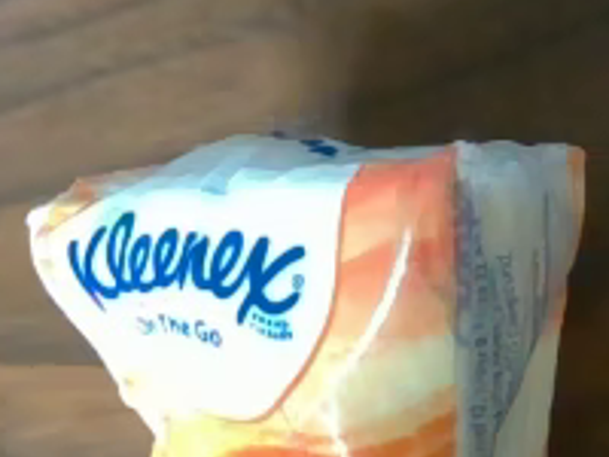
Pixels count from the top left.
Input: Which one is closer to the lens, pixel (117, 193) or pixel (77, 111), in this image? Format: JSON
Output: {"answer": "pixel (117, 193)"}
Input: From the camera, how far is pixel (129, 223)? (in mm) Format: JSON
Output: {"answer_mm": 99}
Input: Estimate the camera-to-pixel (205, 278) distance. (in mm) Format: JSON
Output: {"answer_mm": 91}
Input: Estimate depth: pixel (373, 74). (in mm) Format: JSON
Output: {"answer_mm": 144}
